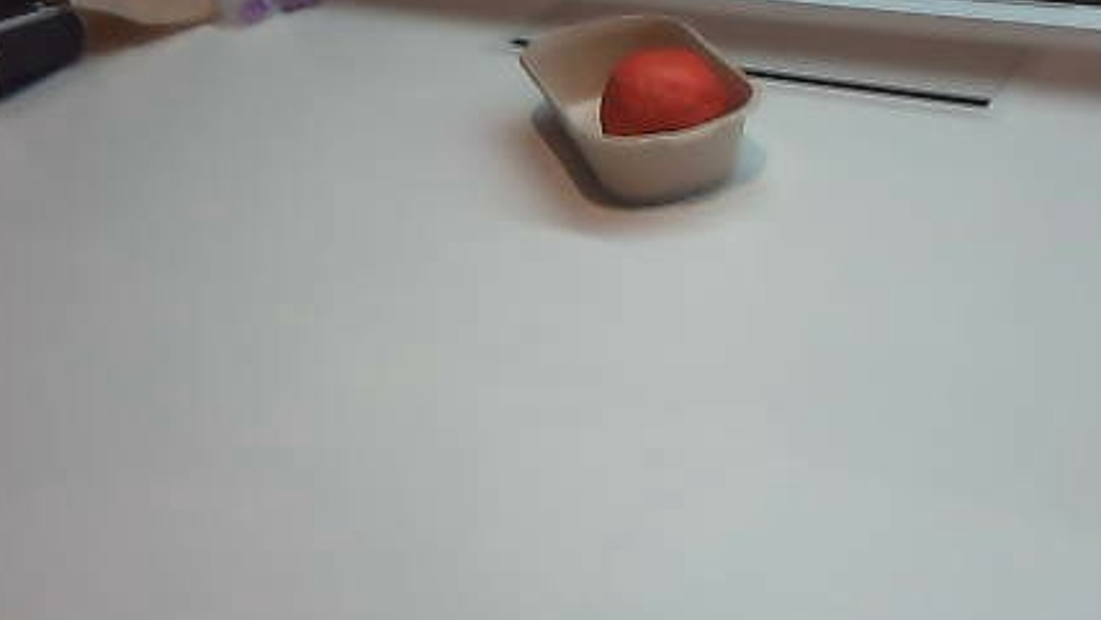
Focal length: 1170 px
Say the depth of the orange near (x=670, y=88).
Somewhere near 0.639m.
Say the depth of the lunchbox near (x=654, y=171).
Somewhere near 0.636m.
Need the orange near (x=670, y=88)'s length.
close to 0.083m
